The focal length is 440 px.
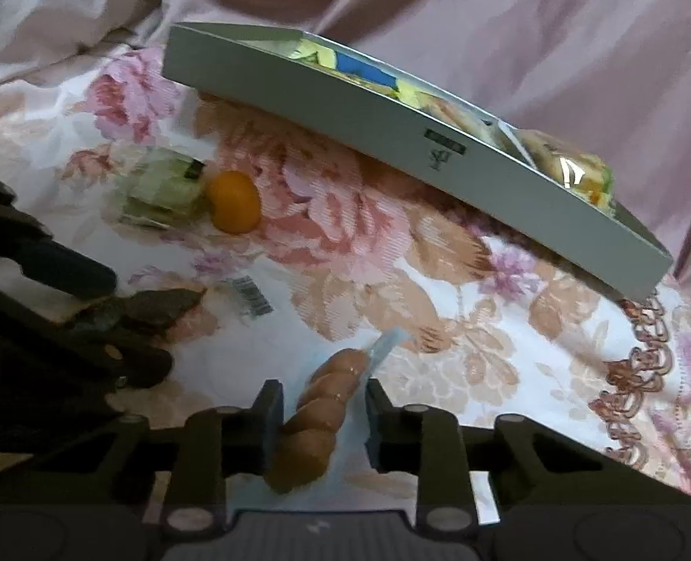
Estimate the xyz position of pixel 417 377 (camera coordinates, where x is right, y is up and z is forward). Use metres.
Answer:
(0.037, -0.049, 0.220)

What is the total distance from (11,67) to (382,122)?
30.4 centimetres

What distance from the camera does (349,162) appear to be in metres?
0.271

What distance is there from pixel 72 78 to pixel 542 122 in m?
0.535

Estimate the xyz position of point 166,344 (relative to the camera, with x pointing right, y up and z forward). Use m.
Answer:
(-0.078, -0.028, 0.179)

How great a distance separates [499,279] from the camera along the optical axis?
0.258 m

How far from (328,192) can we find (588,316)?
184mm

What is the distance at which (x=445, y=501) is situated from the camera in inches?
2.40

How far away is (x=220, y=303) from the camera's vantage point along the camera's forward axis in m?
0.209

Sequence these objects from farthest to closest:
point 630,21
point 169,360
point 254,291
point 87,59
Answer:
point 630,21
point 87,59
point 254,291
point 169,360

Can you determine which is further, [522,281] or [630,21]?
[630,21]

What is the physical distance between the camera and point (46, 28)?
0.854 feet

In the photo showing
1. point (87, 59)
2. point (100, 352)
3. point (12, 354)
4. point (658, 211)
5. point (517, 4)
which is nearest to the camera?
point (12, 354)

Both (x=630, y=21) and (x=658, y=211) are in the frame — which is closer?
(x=630, y=21)

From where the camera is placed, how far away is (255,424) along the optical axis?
0.320 ft

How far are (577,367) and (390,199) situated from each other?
0.168m

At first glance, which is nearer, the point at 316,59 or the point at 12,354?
the point at 12,354

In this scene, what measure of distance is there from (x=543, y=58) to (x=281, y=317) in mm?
469

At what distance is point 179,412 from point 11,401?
9.4 centimetres

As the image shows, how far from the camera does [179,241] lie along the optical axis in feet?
0.763

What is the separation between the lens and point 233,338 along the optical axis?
0.196 metres

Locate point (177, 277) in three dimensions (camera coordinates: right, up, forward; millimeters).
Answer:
(-85, 2, 212)

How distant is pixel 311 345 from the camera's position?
8.32 inches
